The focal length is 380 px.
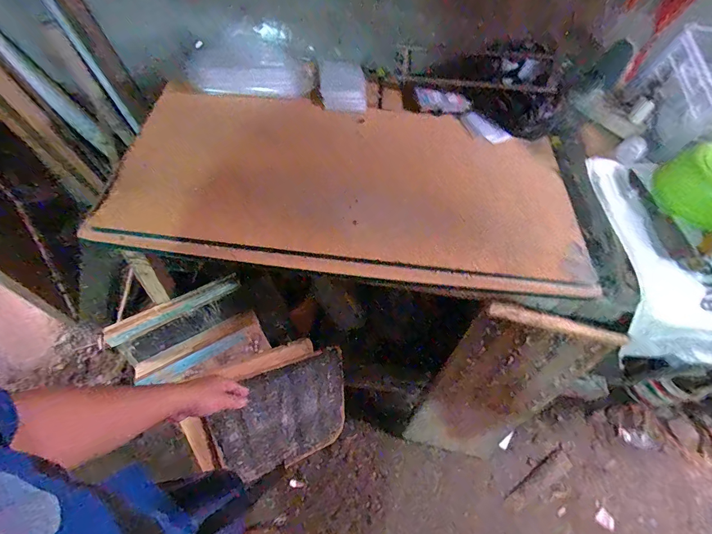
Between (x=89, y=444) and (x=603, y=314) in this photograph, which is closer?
(x=89, y=444)

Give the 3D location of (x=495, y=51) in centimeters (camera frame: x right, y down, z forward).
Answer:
(37.5, -58.0, 102.1)

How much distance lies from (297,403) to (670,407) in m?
1.402

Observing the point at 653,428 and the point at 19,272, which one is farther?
the point at 653,428

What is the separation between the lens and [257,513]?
1.166 meters

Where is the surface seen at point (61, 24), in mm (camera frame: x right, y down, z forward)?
(-546, -450, 702)

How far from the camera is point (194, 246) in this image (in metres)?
0.729

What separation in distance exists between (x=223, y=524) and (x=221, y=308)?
0.670 meters

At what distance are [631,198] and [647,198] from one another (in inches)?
1.48

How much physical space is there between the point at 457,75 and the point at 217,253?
0.821m

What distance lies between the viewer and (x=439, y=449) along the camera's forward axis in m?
1.248

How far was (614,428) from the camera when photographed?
1422 mm

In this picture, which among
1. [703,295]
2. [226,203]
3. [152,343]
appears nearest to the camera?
[703,295]

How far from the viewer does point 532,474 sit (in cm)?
131.9

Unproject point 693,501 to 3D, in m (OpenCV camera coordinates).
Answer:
(1.181, 0.821, 1.326)

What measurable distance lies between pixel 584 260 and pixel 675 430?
45.94 inches

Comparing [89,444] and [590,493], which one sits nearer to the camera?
[89,444]

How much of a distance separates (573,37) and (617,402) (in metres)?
1.283

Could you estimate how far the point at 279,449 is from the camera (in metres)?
1.187

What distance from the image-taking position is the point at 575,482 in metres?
1.333

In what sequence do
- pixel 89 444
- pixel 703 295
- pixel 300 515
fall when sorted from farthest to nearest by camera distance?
pixel 300 515
pixel 703 295
pixel 89 444

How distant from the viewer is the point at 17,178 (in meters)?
1.090

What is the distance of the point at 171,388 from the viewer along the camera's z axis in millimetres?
550
